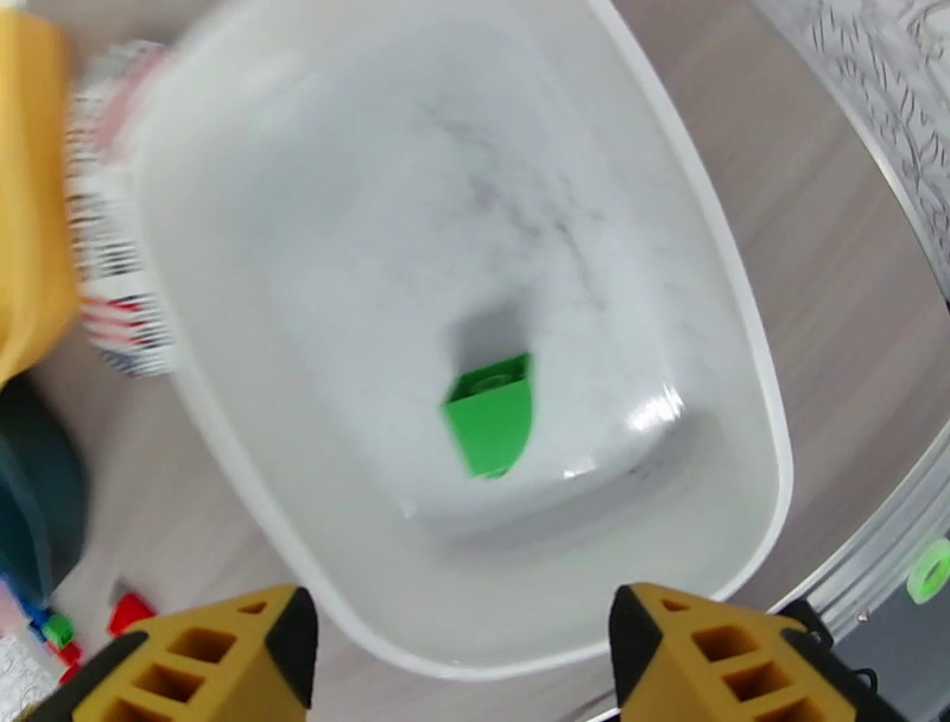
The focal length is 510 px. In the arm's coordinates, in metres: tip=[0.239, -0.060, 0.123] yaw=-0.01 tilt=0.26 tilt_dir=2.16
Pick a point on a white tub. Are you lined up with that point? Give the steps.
White tub: at (393, 196)
Where the gripper would land: (512, 458)
Gap right in the picture ≈ -0.048 m
Gap up in the picture ≈ 0.086 m
Picture right, in the arm's axes = (cos(yaw), sin(yaw)) = (cos(-0.01), sin(-0.01)) = (1.000, -0.010)
Picture up, in the arm's axes = (-sin(yaw), cos(yaw)) = (0.010, 1.000)
Move = gap right × picture right + gap up × picture up = -0.048 × (1.000, -0.010) + 0.086 × (0.010, 1.000) = (-0.047, 0.086) m
Goal = tip + move = (0.239, -0.060) + (-0.047, 0.086) = (0.192, 0.026) m
Distance to move = √((-0.047)² + 0.086²) = 0.098 m
Lined up (within 0.02 m)? 0.098 ≥ 0.02, so no
